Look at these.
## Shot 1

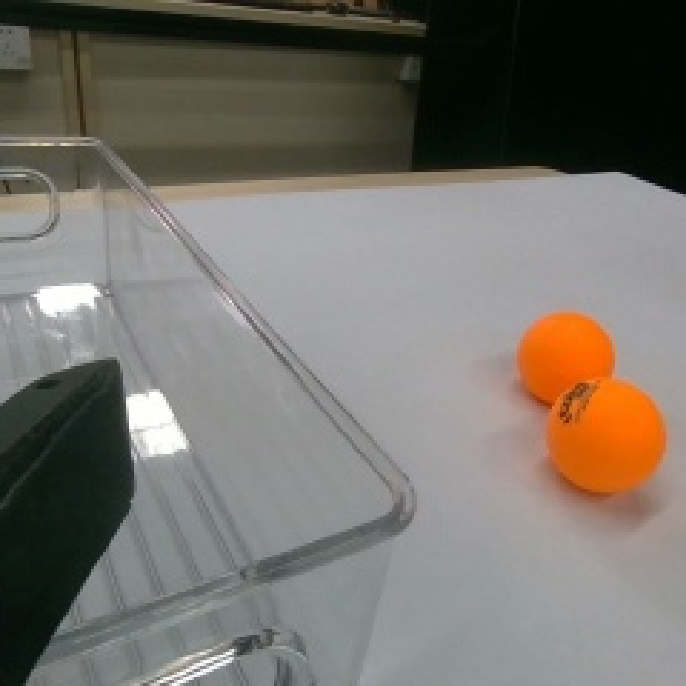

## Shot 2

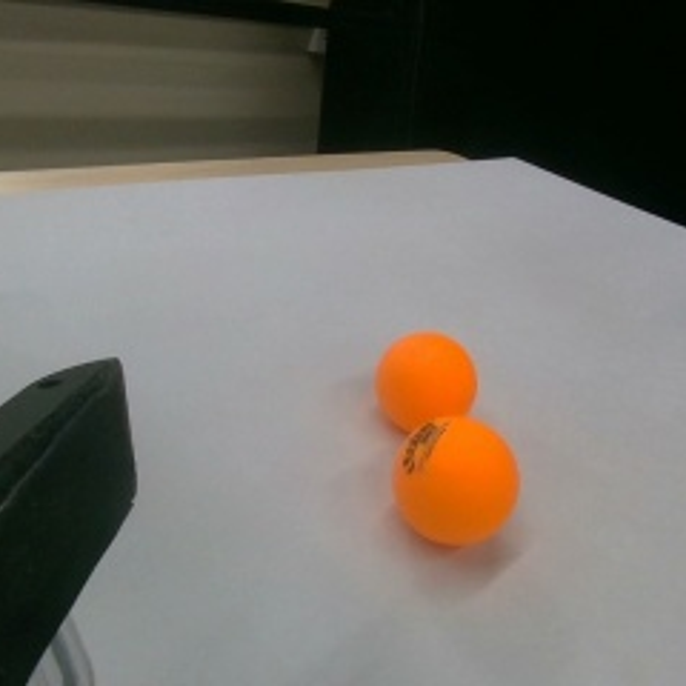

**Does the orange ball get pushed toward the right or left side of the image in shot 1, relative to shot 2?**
Right

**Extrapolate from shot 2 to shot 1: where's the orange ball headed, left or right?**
Right

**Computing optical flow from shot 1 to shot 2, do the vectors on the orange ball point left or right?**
Left

